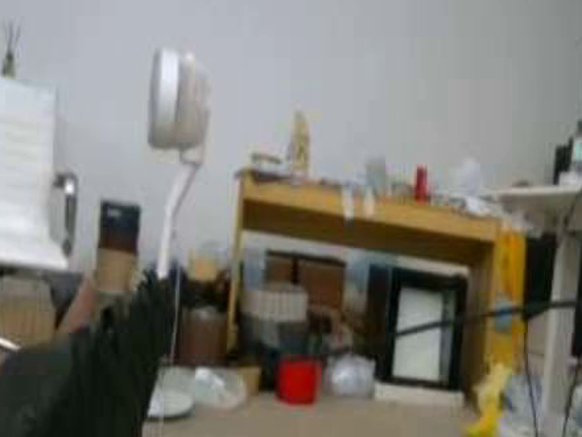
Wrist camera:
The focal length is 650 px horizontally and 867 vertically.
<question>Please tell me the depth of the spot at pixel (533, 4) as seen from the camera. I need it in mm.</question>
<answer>Roughly 4602 millimeters.</answer>
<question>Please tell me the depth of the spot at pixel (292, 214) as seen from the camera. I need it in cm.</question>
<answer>Maybe 347.0 centimeters.</answer>
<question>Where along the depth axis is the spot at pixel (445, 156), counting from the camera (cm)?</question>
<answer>About 448.7 centimeters.</answer>
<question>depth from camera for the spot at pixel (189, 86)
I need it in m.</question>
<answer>2.448 meters.</answer>
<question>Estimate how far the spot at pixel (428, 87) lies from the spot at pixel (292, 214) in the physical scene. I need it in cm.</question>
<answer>roughly 154.3 centimeters</answer>
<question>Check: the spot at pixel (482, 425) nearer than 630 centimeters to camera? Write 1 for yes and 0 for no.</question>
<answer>1</answer>
